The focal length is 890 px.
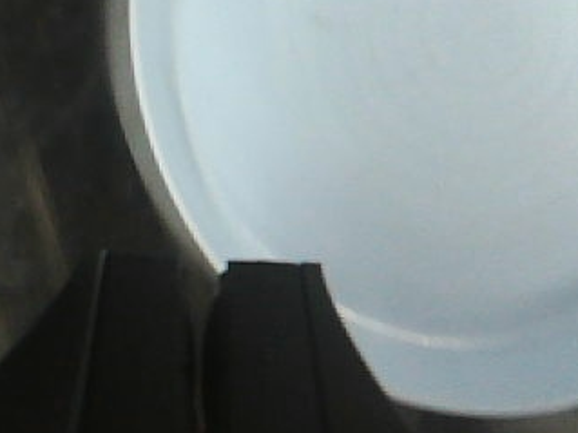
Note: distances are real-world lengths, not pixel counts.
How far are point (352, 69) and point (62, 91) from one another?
2.85 inches

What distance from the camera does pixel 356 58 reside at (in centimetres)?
22.4

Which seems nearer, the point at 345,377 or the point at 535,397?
the point at 345,377

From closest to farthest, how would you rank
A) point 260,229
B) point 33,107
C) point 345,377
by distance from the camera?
1. point 345,377
2. point 33,107
3. point 260,229

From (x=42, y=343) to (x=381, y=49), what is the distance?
0.508 feet

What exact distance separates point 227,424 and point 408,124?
0.512ft

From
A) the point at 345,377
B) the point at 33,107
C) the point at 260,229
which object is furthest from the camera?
the point at 260,229

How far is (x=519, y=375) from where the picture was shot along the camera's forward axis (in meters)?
0.240

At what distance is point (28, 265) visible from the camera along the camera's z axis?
0.666 ft

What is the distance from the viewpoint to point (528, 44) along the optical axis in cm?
23.8

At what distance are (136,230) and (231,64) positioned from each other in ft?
0.151

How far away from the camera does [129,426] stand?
0.269ft

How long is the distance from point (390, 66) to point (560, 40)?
0.157ft

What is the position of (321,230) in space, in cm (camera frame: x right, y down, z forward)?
(0.8, 0.4, 22.5)

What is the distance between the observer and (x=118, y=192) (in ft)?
0.683

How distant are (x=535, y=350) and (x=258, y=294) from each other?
0.157 m

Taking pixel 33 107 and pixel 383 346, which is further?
pixel 383 346

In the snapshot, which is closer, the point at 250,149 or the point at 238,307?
the point at 238,307

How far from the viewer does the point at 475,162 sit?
0.776 ft

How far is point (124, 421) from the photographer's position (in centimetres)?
8.2

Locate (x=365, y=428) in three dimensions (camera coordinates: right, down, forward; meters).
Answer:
(0.007, 0.019, 0.085)

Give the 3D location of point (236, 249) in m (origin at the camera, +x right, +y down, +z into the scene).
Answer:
(-0.013, 0.008, 0.219)

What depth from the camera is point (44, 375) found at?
0.084 metres
